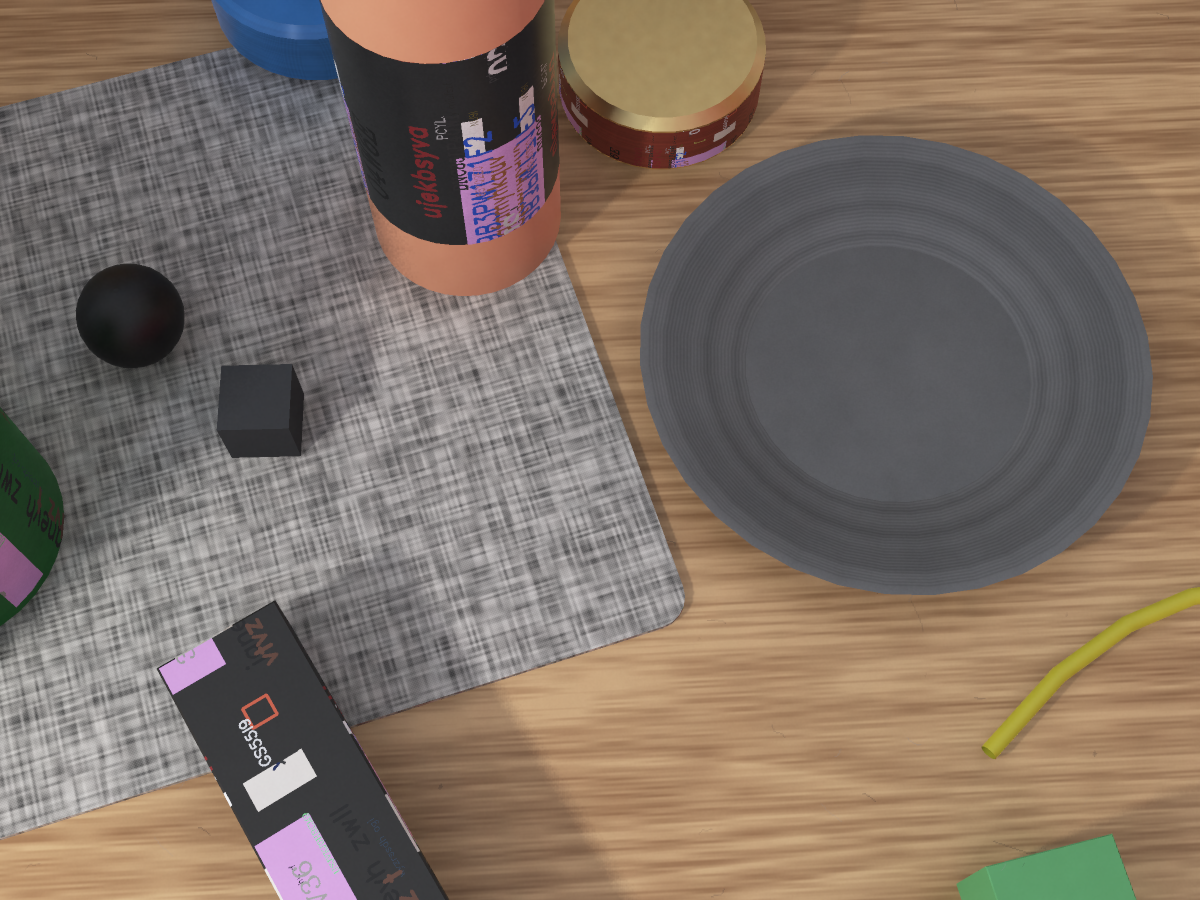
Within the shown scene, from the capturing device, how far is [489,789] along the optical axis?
0.545 m

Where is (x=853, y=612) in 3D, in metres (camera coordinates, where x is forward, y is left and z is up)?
(0.571, -0.093, -0.060)

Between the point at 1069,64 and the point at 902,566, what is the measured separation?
251mm

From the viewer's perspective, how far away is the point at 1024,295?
61.5cm

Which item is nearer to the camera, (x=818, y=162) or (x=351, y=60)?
(x=351, y=60)

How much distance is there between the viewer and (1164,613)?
1.857 feet

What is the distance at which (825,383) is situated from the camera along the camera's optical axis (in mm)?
603

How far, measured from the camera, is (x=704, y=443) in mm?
581

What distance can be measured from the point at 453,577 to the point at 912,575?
0.549 ft

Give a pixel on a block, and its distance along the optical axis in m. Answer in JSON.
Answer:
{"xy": [260, 410], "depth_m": 0.570}

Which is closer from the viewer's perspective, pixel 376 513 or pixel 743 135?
pixel 376 513

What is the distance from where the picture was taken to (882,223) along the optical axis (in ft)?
2.057

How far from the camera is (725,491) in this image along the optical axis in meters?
0.571

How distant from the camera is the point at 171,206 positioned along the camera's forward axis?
0.634m

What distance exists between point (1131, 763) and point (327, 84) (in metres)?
0.418

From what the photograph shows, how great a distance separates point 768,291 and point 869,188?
0.060 metres

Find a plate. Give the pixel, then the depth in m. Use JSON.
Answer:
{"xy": [896, 365], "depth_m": 0.606}

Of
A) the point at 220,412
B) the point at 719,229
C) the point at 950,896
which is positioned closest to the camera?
the point at 950,896

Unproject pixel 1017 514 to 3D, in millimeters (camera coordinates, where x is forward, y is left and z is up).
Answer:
(573, -154, -24)
